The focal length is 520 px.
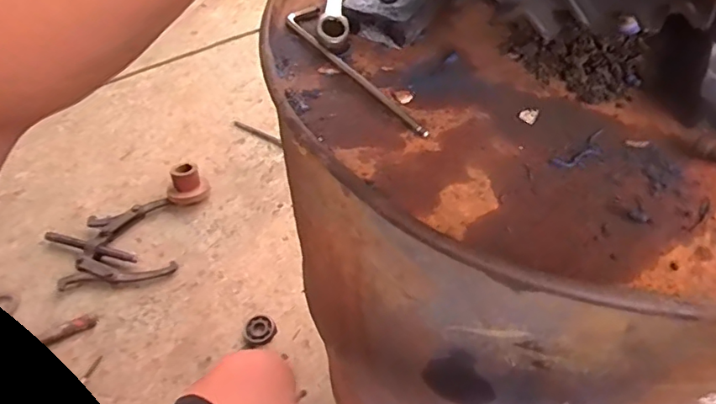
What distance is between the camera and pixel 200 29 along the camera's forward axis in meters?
2.30

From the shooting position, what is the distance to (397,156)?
34.4cm

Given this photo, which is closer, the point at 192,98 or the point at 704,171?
the point at 704,171

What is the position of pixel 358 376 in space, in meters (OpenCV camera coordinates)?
(0.000, 0.191, 0.568)

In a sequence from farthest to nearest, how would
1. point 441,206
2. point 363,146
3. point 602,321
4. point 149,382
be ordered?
point 149,382 → point 363,146 → point 441,206 → point 602,321

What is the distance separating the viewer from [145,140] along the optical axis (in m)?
1.81

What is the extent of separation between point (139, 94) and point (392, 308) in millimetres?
1868

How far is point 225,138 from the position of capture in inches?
68.84

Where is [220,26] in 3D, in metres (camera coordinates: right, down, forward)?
(-0.615, -0.784, 2.320)

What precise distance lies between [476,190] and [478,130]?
0.197ft

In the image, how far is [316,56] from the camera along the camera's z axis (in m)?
0.43

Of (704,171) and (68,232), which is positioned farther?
(68,232)

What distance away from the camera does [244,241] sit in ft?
4.77

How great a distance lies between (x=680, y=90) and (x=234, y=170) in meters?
1.42

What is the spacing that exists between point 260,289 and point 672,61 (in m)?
1.13

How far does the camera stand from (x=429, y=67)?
1.368ft

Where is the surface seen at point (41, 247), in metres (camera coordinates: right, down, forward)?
(-0.928, 0.132, 1.521)

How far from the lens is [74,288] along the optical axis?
1399mm

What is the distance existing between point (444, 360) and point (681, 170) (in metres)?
0.20

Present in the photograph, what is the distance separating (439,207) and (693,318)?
0.14m

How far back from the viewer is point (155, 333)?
4.263 ft

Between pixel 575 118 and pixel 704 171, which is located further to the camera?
pixel 575 118

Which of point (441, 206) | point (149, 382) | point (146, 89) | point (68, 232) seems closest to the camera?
point (441, 206)
